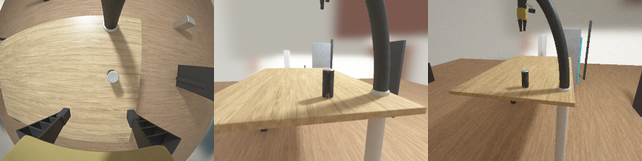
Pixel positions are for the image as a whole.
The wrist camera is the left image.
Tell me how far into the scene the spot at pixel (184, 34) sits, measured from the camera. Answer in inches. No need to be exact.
48 in
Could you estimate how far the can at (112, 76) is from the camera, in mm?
384 mm
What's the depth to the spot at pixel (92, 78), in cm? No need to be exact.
52 cm
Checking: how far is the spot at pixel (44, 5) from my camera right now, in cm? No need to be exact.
110 cm
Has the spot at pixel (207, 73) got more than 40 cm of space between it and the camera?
yep
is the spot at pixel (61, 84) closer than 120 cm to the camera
yep
